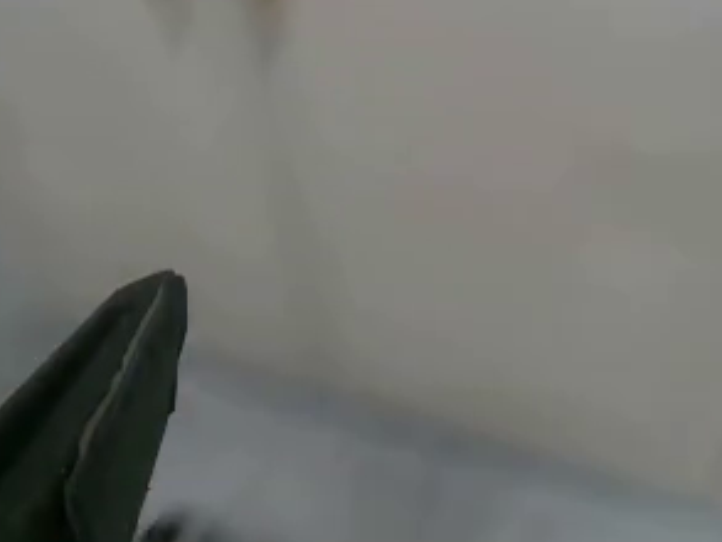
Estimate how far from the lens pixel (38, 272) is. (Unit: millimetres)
About 937 mm.
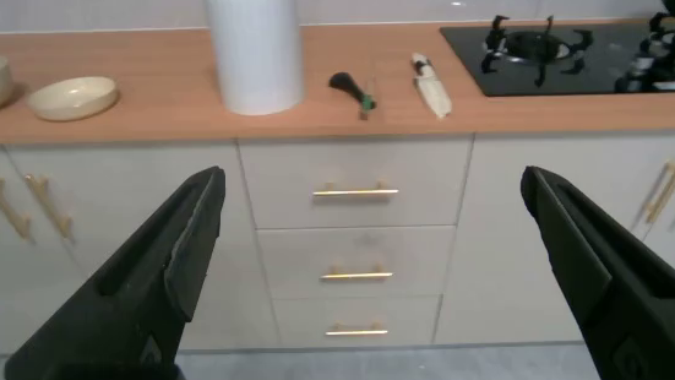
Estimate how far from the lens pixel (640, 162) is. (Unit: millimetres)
About 667 mm.
